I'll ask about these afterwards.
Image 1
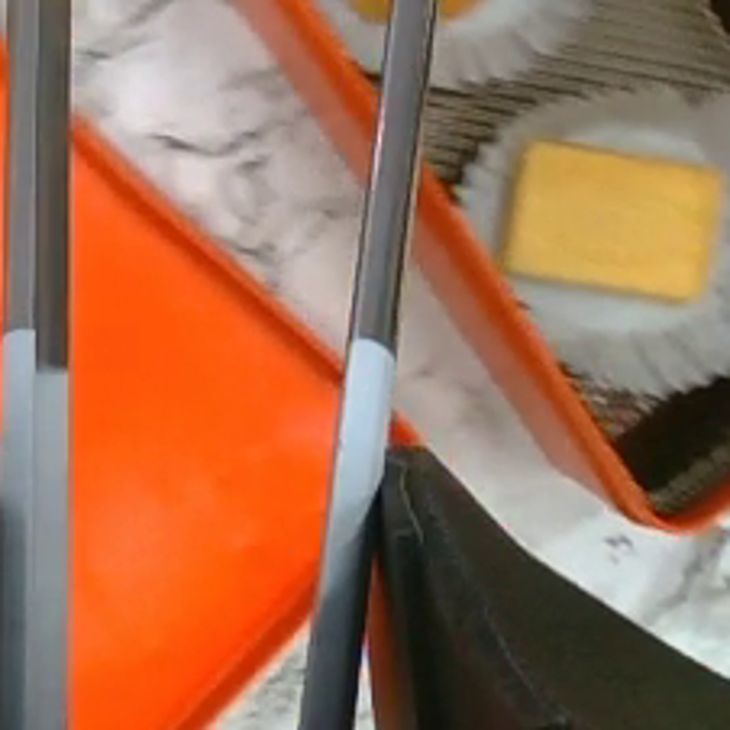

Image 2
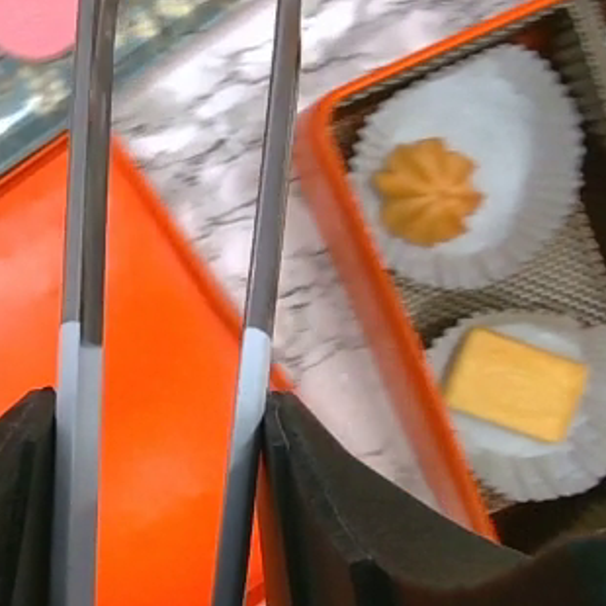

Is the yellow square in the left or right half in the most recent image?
right
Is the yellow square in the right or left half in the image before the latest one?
right
